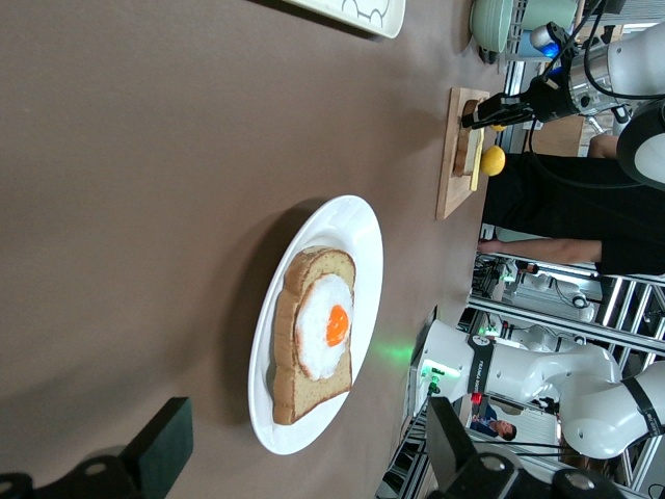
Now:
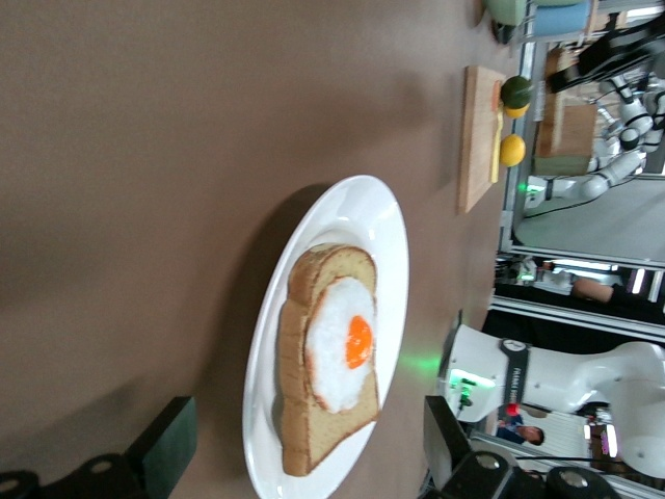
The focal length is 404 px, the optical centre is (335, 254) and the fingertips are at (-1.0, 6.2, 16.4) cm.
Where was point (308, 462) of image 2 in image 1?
[292, 414]
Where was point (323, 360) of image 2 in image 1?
[308, 337]
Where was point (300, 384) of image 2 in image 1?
[290, 355]
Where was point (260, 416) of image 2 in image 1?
[259, 376]
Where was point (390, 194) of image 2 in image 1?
[370, 210]
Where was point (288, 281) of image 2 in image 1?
[284, 275]
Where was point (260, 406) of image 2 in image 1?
[260, 369]
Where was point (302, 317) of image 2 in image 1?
[294, 304]
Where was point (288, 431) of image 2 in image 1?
[278, 391]
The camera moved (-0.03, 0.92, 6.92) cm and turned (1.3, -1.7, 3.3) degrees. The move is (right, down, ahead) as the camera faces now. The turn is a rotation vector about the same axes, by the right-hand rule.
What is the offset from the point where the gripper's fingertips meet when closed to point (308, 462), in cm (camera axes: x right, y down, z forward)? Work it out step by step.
Same point in image 1: (292, 414)
Lens distortion: small
With the camera's turn undone = (292, 414) rotated by (-1.3, 1.7, -3.3) degrees = (313, 426)
Shift in y = 426 − 462 = -36 px
Pixels from centre = 426 − 254 = 172 px
Depth = (focal length × move down − pixels from centre × move ahead) ÷ shift = (404 × 0.92 − 172 × 6.92) ÷ (-36) = (371.68 − 1190.24) ÷ (-36) = -818.56 ÷ (-36) = 22.7 cm
Right of the camera = (x − centre x) × depth ÷ focal length = (308 − 335) × 22.7 ÷ 404 = -1.5 cm
Down from the camera = (y − centre y) × depth ÷ focal length = (462 − 254) × 22.7 ÷ 404 = 11.7 cm
From the fingertips = (right, down, depth) − fingertips = (-1.5, 11.7, 22.7) − (-1.0, 6.2, 16.4) = (-0.5, 5.5, 6.3) cm
Between the fingers? no
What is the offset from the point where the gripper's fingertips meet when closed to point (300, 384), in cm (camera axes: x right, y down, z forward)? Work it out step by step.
Same point in image 1: (290, 355)
Lens distortion: small
With the camera's turn undone = (290, 355) rotated by (-1.3, 1.7, -3.3) degrees = (308, 367)
Shift in y = 367 − 384 = -17 px
Pixels from centre = 367 − 254 = 113 px
Depth = (focal length × move down − pixels from centre × move ahead) ÷ shift = (404 × 0.92 − 113 × 6.92) ÷ (-17) = (371.68 − 781.96) ÷ (-17) = -410.28 ÷ (-17) = 24.1 cm
Right of the camera = (x − centre x) × depth ÷ focal length = (300 − 335) × 24.1 ÷ 404 = -2.1 cm
Down from the camera = (y − centre y) × depth ÷ focal length = (384 − 254) × 24.1 ÷ 404 = 7.8 cm
From the fingertips = (right, down, depth) − fingertips = (-2.1, 7.8, 24.1) − (-1.0, 6.2, 16.4) = (-1.1, 1.6, 7.7) cm
Between the fingers? no
